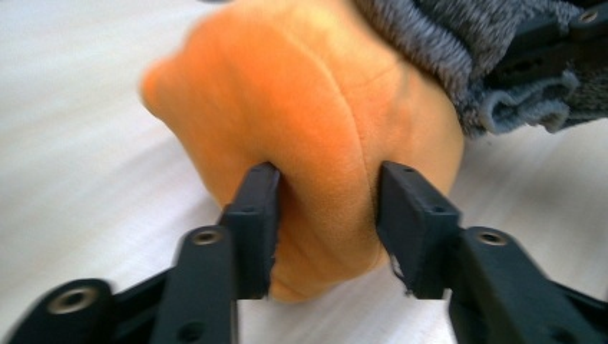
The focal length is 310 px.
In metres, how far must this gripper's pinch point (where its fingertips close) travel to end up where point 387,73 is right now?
0.047

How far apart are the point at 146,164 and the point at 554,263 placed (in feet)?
0.773

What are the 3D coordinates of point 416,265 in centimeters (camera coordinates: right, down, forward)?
(2.8, 2.3, 7.5)

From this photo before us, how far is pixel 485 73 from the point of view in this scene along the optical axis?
0.417ft

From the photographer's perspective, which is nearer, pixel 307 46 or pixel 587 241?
pixel 307 46

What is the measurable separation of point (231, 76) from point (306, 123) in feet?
0.102

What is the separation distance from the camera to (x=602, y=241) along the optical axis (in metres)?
0.181

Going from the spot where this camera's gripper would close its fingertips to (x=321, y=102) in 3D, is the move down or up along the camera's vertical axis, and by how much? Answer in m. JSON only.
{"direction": "up", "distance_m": 0.030}

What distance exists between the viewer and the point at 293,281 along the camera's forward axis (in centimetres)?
11.3

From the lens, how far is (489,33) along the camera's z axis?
0.112 metres

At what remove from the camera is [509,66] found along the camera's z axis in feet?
0.400

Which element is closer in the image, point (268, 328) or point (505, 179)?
point (268, 328)

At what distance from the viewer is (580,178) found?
21.0cm

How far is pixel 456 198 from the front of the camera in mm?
188

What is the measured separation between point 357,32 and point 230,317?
0.343ft

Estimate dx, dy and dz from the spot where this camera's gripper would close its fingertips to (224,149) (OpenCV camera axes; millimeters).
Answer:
(-39, -14, 1)

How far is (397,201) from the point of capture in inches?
3.34

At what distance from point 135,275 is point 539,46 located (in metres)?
0.193

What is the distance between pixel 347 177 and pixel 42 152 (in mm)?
185

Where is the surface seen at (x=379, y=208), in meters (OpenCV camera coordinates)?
(0.024, 0.012, 0.099)

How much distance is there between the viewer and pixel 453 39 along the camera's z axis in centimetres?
11.6

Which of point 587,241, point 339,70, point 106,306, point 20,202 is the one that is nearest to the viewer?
point 106,306

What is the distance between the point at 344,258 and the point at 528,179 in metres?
0.173

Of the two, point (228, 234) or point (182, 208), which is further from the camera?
point (182, 208)

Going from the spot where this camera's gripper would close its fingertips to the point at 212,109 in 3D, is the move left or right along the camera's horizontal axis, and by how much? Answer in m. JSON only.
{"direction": "left", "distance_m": 0.041}

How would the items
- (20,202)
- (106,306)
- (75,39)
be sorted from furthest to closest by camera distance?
(75,39), (20,202), (106,306)

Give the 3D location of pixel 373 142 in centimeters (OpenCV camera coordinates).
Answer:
(2.2, -0.9, 9.5)
